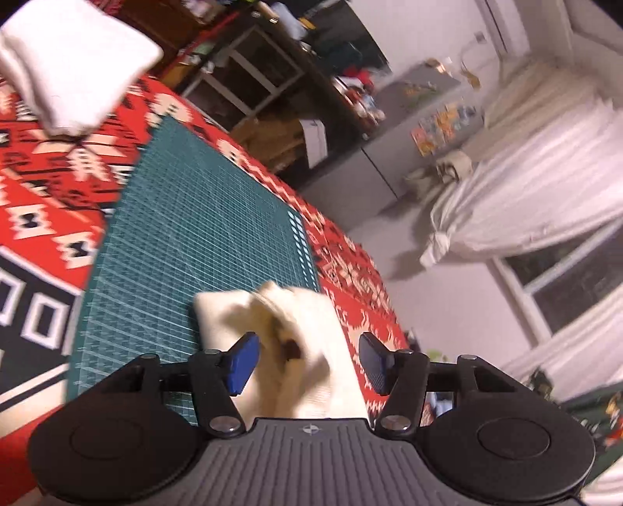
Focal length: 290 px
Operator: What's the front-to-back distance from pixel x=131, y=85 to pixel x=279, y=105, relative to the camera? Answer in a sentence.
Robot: The camera's distance to pixel x=279, y=105 is greater than its distance to pixel x=131, y=85 by 4.4 ft.
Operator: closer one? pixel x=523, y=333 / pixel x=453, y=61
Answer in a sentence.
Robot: Weighing pixel x=523, y=333 against pixel x=453, y=61 for camera distance, the nearer is pixel x=523, y=333.
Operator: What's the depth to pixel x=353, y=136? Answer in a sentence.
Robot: The camera sees pixel x=353, y=136 at a depth of 5.2 ft.
